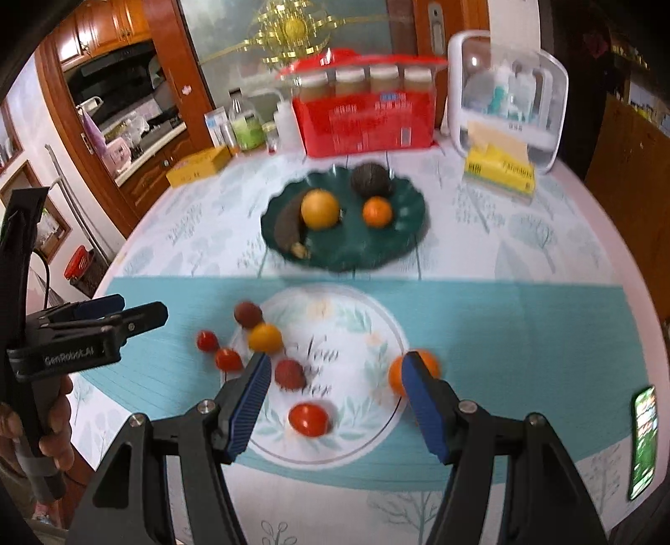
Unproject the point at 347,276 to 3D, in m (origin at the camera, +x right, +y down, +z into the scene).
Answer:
(0.014, -0.014, 0.309)

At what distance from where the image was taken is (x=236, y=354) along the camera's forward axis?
0.823 feet

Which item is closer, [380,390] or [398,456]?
[398,456]

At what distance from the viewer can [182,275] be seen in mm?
362

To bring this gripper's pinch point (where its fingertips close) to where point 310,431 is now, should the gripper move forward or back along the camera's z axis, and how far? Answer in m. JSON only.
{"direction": "forward", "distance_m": 0.064}

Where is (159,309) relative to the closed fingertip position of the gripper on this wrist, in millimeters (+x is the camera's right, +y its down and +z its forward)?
(-132, -21, 27)

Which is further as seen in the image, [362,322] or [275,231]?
[275,231]

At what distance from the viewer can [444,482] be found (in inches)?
6.39

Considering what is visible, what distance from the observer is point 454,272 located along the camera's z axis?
0.288 meters

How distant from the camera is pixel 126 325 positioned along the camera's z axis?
122 mm

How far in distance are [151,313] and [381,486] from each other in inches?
9.15

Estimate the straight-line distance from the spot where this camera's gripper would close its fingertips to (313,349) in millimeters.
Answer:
137

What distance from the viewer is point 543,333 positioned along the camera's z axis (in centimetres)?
21.9

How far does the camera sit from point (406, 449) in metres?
0.189

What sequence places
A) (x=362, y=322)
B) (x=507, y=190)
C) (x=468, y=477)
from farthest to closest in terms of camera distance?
(x=507, y=190)
(x=362, y=322)
(x=468, y=477)

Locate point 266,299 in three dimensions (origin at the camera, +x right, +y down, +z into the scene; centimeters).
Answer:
(-8.5, 1.4, 30.8)

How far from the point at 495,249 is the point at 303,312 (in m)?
0.266

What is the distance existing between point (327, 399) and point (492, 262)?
260 millimetres

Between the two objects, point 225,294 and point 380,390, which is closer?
point 380,390

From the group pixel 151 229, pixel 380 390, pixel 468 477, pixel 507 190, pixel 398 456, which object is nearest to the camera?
pixel 468 477

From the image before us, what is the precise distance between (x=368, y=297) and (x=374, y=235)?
9.4cm

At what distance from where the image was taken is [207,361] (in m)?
0.268

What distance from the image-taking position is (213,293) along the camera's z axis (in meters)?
0.328

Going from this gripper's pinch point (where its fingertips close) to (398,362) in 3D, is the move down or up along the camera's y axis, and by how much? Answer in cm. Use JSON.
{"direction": "down", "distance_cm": 2.7}

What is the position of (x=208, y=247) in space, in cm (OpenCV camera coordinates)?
(-21.6, -6.9, 39.0)

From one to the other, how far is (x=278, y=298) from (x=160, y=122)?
2.076 m

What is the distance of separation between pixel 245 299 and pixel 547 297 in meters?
0.391
